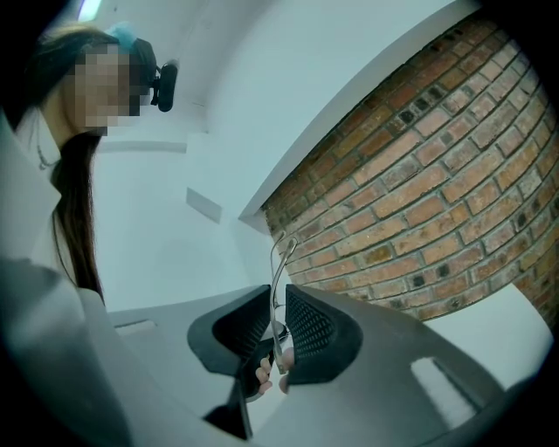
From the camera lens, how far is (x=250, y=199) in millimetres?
546

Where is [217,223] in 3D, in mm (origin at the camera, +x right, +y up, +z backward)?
(-335, -12, -671)

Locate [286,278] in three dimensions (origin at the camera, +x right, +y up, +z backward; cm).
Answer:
(3.4, -28.5, -63.4)

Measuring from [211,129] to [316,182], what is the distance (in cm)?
95.0

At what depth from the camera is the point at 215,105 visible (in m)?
0.80

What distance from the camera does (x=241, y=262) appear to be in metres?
0.60

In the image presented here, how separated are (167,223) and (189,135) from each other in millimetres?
723

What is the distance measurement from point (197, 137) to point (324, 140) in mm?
958

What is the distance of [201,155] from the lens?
0.78 m

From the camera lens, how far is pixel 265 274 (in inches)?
23.91

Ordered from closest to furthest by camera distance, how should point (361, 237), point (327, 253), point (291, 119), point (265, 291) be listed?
point (265, 291)
point (291, 119)
point (361, 237)
point (327, 253)

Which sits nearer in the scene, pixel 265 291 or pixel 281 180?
pixel 265 291

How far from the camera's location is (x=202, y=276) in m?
0.53

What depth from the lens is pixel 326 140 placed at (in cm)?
42.7

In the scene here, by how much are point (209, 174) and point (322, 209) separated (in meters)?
0.68

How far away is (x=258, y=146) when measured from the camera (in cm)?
45.6

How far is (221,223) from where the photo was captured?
677 millimetres

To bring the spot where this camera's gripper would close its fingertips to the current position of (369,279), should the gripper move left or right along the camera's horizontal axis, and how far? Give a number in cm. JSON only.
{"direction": "right", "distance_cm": 29.4}

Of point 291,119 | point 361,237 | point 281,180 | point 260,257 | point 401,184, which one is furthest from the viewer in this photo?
point 260,257

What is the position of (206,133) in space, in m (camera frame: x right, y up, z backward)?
(-0.603, 0.726, -0.879)

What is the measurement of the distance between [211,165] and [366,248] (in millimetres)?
898

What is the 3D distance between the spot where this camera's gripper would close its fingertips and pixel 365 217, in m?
0.38

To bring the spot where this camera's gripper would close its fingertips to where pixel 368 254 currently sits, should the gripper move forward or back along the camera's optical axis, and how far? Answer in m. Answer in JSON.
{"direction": "forward", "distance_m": 0.254}

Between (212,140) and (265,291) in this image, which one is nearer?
(265,291)

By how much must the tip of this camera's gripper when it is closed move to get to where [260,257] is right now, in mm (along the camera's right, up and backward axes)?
(-90, -127, -528)

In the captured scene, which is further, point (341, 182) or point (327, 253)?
point (327, 253)

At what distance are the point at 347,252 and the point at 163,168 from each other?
1097mm
